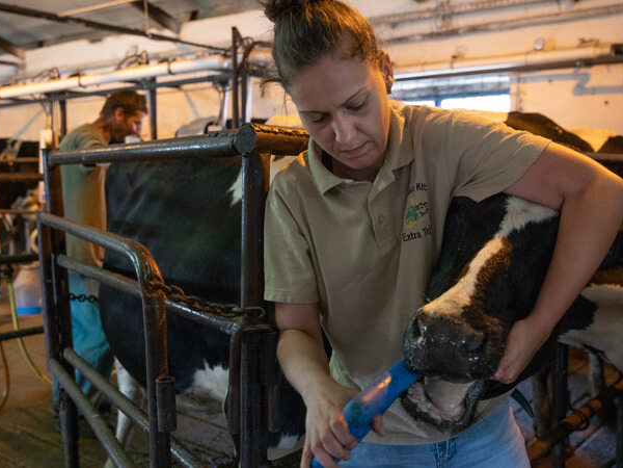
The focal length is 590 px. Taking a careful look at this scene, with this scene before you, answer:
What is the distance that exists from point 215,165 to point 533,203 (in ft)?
3.74

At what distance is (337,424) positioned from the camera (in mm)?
707

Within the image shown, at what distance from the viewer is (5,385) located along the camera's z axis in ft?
9.91

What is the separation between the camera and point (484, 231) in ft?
3.11

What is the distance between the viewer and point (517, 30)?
5655mm

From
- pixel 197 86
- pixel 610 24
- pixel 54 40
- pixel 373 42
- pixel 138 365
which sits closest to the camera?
pixel 373 42

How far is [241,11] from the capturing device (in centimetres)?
771

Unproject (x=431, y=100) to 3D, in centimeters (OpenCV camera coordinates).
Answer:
(134, -150, 664)

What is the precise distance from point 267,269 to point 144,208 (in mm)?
1180

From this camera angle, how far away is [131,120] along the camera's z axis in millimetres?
3139

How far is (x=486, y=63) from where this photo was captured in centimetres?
548

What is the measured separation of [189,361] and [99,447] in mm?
1095

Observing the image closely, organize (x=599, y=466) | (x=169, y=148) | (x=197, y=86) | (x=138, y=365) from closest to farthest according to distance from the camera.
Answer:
1. (x=169, y=148)
2. (x=138, y=365)
3. (x=599, y=466)
4. (x=197, y=86)

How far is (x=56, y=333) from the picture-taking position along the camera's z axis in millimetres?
1867

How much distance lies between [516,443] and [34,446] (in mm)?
2151

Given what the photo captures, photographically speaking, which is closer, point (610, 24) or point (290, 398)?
point (290, 398)

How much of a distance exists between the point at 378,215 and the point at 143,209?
1.30 m

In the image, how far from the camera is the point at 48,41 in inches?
388

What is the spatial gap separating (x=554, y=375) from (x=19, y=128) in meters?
10.7

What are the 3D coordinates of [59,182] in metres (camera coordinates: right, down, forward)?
(-0.80, -0.16, 1.85)

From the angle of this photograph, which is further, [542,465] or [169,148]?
[542,465]

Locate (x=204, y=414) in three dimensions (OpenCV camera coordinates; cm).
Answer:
(-39, 65, 210)
